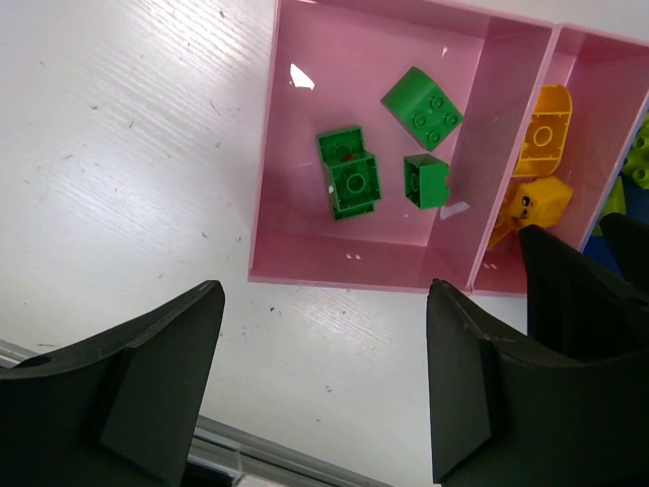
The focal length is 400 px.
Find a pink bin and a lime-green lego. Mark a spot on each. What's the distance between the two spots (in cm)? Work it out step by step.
Pink bin: at (341, 51), depth ≈ 26.1 cm
Lime-green lego: at (418, 101), depth ≈ 26.2 cm
Difference in the image plane ≈ 6.1 cm
Depth difference = 26.2 - 26.1 = 0.1 cm
Straight-line distance = √(difference in the image plane² + depth difference²) = √(6.1² + 0.1²) = 6.1 cm
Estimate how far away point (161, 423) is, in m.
0.10
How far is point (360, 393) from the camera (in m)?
0.39
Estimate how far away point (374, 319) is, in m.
0.36
